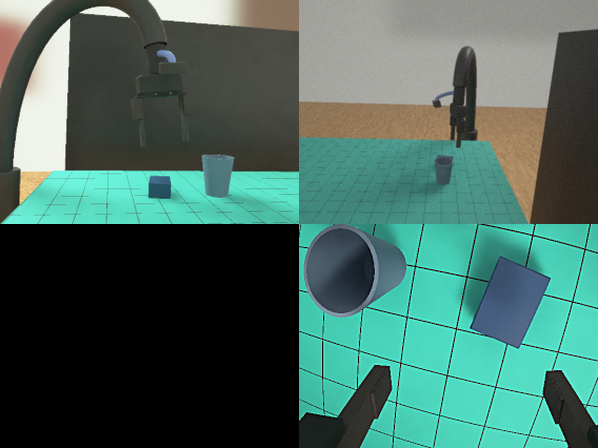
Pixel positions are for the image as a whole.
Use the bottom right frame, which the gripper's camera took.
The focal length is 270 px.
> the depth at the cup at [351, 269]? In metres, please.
Approx. 0.233 m.
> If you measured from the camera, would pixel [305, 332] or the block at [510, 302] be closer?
The block at [510, 302].
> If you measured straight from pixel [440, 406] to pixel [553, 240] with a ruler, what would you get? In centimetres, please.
Approx. 19.8 cm.
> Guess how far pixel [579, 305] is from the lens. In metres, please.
Approx. 0.225 m.
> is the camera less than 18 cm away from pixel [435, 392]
No.
